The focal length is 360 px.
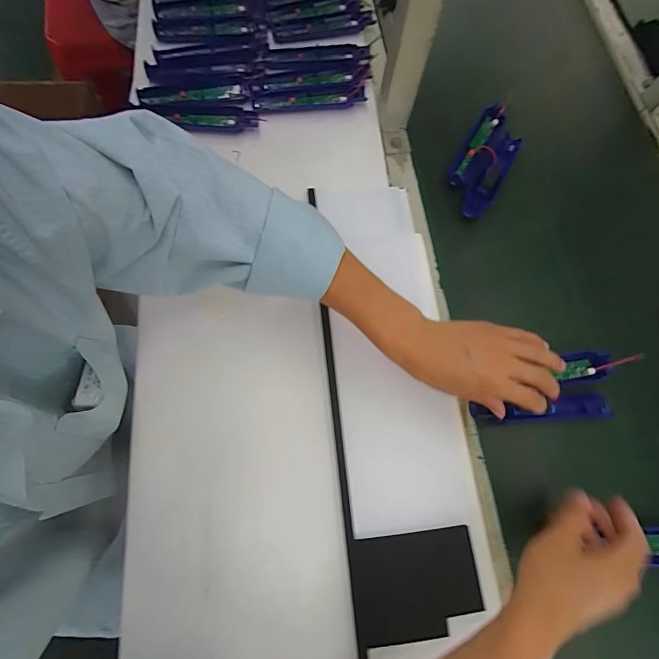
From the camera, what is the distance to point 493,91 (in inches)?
24.07

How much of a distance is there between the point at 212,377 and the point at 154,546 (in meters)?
0.187

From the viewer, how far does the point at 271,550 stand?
381mm

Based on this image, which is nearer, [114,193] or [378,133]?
[114,193]

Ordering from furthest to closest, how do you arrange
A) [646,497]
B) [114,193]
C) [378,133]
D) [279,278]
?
[378,133]
[646,497]
[279,278]
[114,193]

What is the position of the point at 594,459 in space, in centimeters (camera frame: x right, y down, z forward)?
(32.2, 15.9, 43.9)

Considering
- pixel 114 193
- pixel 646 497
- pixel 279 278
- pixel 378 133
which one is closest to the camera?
pixel 114 193

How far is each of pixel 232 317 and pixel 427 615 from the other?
14.97 inches

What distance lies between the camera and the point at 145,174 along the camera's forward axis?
247 mm

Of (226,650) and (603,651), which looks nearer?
(226,650)

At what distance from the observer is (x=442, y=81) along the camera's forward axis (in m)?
0.589

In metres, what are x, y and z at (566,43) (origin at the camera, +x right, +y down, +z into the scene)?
(0.368, -0.445, 0.560)

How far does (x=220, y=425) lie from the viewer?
448 millimetres

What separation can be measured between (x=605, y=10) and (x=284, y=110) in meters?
0.686

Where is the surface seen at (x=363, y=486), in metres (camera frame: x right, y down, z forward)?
(0.039, 0.180, 0.414)

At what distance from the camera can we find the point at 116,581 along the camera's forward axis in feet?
1.570

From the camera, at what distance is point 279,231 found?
30.0cm

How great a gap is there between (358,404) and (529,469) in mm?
238

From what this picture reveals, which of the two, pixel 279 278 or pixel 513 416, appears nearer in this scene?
pixel 279 278

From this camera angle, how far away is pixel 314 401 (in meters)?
0.457

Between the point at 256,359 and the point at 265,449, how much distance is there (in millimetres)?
111

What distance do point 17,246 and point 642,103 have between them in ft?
2.884

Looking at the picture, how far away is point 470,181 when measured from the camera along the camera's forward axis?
525 mm
